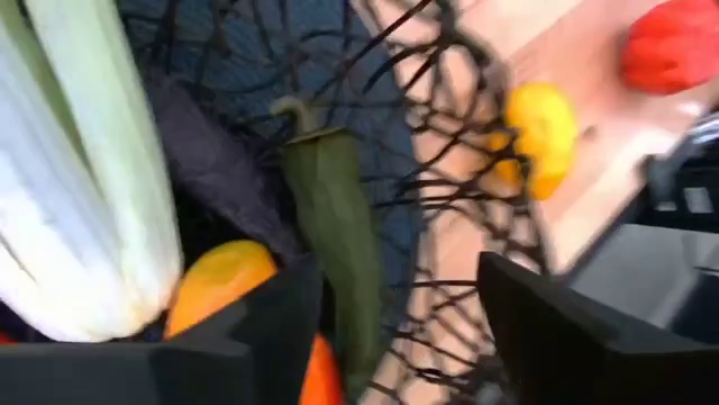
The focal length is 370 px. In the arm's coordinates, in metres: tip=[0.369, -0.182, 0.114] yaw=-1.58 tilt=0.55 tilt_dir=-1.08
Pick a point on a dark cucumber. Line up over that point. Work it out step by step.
Dark cucumber: at (334, 226)
Going straight down, the gripper lands at: (318, 237)
Error right in the image: about 0.007 m
Error up in the image: about 0.004 m
Image right, in the arm's axes = (cos(yaw), sin(yaw)) = (cos(-1.58), sin(-1.58)) = (-0.009, -1.000)
Image up, in the arm's axes = (-sin(yaw), cos(yaw)) = (1.000, -0.009)
Move = error right * image right + error up * image up = 0.007 * (-0.009, -1.000) + 0.004 * (1.000, -0.009) = (0.004, -0.007) m
Goal = tip + move = (0.369, -0.182) + (0.004, -0.007) = (0.373, -0.189) m
Length of the move = sqrt(0.004^2 + (-0.007)^2) = 0.008 m
Lined up before moving (within 0.02 m)? 0.008 < 0.02, so yes
